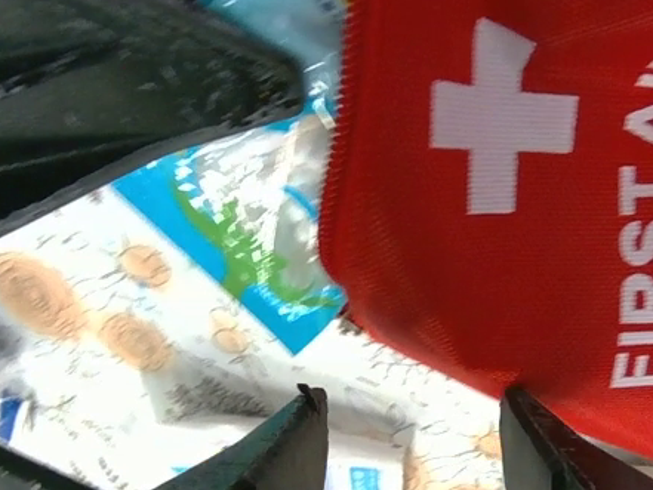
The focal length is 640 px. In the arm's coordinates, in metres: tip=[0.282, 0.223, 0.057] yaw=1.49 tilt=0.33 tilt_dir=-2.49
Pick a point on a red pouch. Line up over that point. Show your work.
Red pouch: at (604, 110)
Going straight down, the gripper lands at: (455, 280)
Offset right in the image ≈ 0.033 m
Offset up in the image ≈ 0.062 m
Image right, in the arm's axes = (cos(yaw), sin(yaw)) = (cos(1.49), sin(1.49)) = (0.081, 0.997)
Image up, in the arm's axes = (-sin(yaw), cos(yaw)) = (-0.997, 0.081)
Move = offset right × image right + offset up × image up = 0.033 × (0.081, 0.997) + 0.062 × (-0.997, 0.081) = (-0.059, 0.038) m
Target = tip + move = (0.282, 0.223) + (-0.059, 0.038) = (0.223, 0.261) m
Distance to move = √((-0.059)² + 0.038²) = 0.070 m
Lined up before the move (within 0.02 m)? 0.070 ≥ 0.02, so no
